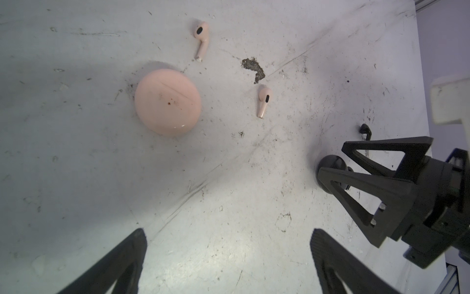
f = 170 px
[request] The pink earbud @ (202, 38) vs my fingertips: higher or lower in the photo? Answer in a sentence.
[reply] In the photo, the pink earbud @ (202, 38) appears higher than the fingertips.
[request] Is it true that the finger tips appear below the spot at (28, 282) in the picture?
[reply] No.
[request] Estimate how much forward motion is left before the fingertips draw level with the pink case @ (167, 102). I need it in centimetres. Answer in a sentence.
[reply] The gripper's remaining advance to be level with the pink case is 6.1 centimeters.
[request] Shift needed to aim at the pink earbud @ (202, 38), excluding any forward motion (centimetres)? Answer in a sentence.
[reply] Getting the TCP in line with the pink earbud @ (202, 38) takes 2.7 centimeters left and 10.1 centimeters up.
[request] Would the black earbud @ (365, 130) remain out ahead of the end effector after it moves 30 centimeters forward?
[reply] No
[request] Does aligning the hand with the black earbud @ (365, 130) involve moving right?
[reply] Yes
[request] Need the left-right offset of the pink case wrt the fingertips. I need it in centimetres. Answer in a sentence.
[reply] Lining my fingers up with the pink case takes a sideways move of 4.7 centimeters left.
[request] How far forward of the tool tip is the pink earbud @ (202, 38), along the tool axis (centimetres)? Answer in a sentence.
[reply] Looking down the gripper's axis, the fingertips are behind the pink earbud @ (202, 38) by 11.8 centimeters.
